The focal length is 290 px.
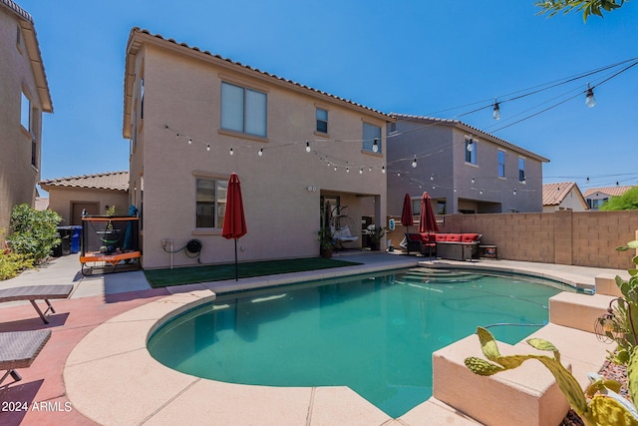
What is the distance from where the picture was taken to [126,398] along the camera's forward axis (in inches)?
93.7

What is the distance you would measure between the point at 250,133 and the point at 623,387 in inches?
400

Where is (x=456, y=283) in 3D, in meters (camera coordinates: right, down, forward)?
(3.99, 2.06, 8.38)

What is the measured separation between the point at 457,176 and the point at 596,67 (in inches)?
366

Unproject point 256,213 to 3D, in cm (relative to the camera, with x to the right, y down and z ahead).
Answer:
(-218, 3, 1007)

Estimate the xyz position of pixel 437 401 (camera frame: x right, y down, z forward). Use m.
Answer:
(0.97, 1.55, 2.37)

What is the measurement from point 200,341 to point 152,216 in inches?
202

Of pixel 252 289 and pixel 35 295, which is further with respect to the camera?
pixel 252 289

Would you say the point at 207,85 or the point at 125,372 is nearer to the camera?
the point at 125,372

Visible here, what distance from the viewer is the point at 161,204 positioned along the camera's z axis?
328 inches

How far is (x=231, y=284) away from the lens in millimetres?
6574

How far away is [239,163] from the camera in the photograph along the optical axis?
9805 millimetres

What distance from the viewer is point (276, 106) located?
35.1 feet

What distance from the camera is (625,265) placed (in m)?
8.95

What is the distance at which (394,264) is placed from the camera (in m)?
9.92

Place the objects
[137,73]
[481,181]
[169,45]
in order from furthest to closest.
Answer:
1. [481,181]
2. [137,73]
3. [169,45]

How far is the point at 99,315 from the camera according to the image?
175 inches

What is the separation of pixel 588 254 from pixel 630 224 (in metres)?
1.41

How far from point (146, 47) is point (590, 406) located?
10.7m

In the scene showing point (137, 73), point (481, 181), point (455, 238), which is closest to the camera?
point (137, 73)

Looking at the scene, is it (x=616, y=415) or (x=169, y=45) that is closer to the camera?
(x=616, y=415)

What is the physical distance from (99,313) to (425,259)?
1039cm

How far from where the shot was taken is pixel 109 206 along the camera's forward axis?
1525 centimetres
